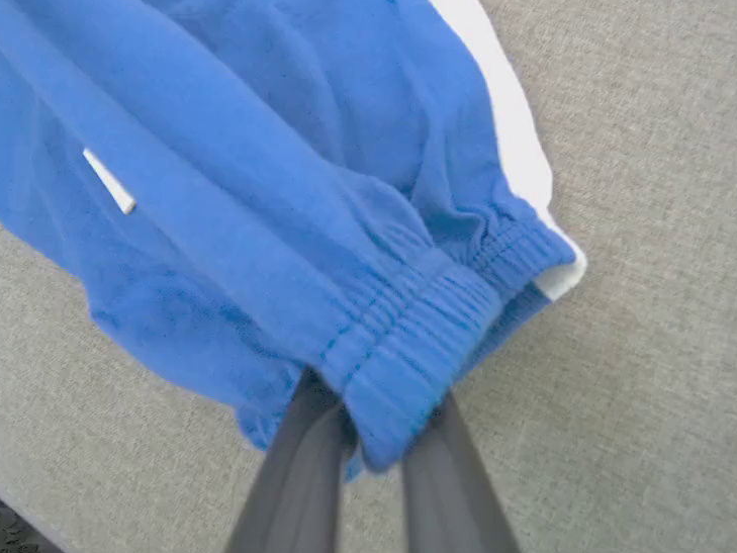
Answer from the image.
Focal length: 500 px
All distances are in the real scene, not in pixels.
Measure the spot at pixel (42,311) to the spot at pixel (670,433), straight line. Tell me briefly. Roughly 230 millimetres in a straight line.
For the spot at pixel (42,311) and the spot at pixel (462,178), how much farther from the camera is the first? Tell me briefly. Roughly 44 millimetres.
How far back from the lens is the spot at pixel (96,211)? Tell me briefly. 169 millimetres from the camera.
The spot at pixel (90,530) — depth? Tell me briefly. Somewhere near 190 millimetres.
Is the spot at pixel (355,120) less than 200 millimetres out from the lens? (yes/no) yes
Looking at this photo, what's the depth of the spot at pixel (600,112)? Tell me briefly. Maybe 171 millimetres.
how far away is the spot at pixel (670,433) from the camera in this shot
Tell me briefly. The camera is 150 millimetres from the spot at pixel (670,433).
